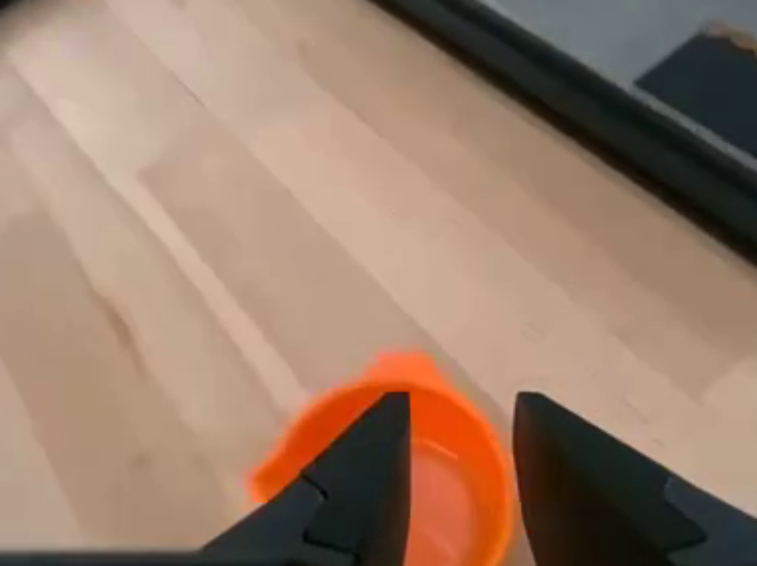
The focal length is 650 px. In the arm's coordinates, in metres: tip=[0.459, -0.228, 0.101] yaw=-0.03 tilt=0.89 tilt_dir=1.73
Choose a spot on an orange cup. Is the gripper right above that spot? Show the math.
Orange cup: at (460, 471)
Going straight down, the gripper lands at: (505, 512)
Offset right in the image ≈ -0.011 m
Offset up in the image ≈ 0.013 m
Image right, in the arm's axes = (cos(yaw), sin(yaw)) = (cos(-0.03), sin(-0.03)) = (1.000, -0.030)
Image up, in the arm's axes = (-sin(yaw), cos(yaw)) = (0.030, 1.000)
Move = offset right × image right + offset up × image up = -0.011 × (1.000, -0.030) + 0.013 × (0.030, 1.000) = (-0.011, 0.013) m
Goal = tip + move = (0.459, -0.228) + (-0.011, 0.013) = (0.448, -0.215) m
Distance to move = √((-0.011)² + 0.013²) = 0.017 m
Lined up (within 0.02 m)? 0.017 < 0.02, so yes
